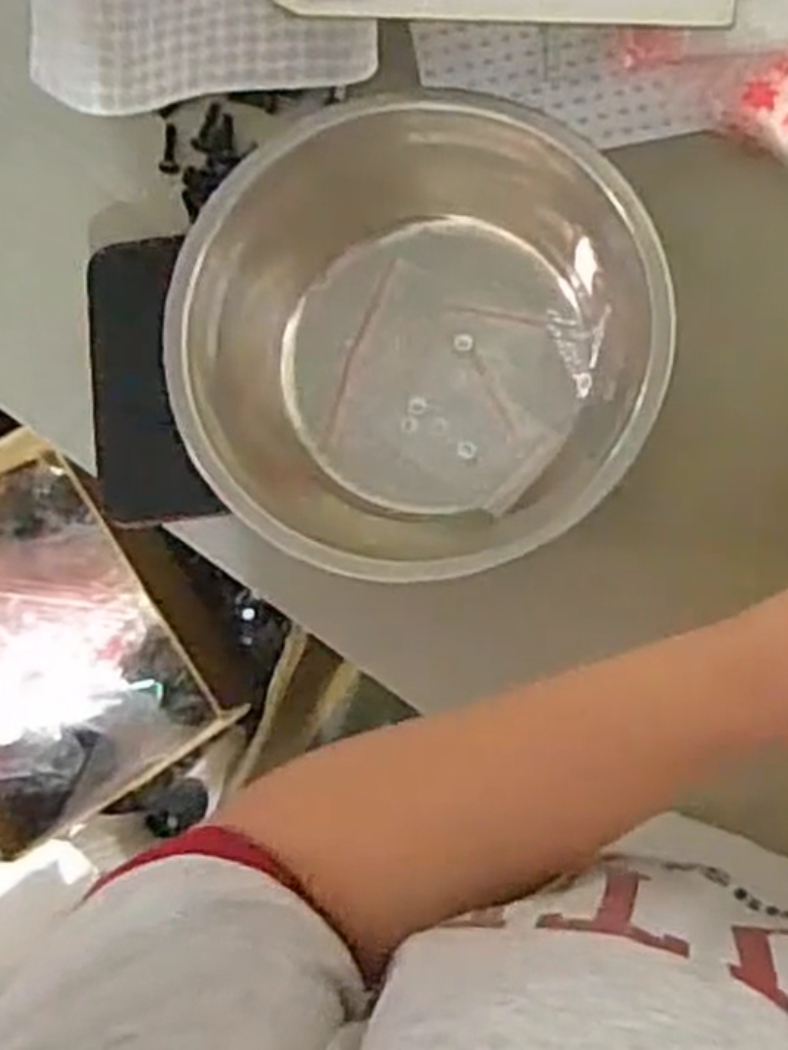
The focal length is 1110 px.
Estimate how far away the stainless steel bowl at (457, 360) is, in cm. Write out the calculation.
Edges: (163, 335), (676, 335)
Actual size ≈ 27.0 cm
Size in pixels = 676 - 163 = 513 px
Depth = focal length × actual size / size in pixels = 1110 × 27.0 / 513 = 58.4 cm
